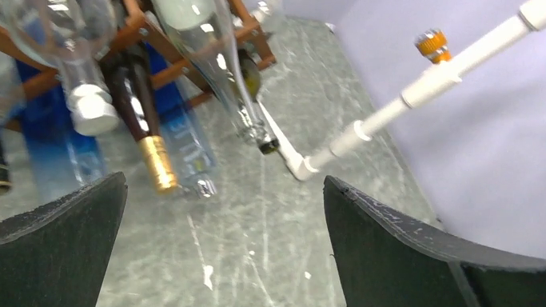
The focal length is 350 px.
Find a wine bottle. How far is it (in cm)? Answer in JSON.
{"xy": [55, 2], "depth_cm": 27.7}
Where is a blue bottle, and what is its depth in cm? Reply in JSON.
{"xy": [67, 161], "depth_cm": 38.3}
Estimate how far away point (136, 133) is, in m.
0.393
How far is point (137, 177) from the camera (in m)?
0.518
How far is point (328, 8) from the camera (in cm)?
99.5
